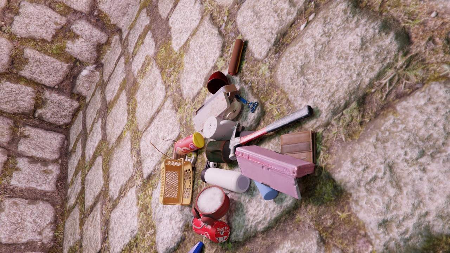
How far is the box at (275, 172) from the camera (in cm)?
94.7
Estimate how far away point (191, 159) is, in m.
1.391
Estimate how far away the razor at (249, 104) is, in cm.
121.3
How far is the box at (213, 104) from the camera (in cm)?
128.2
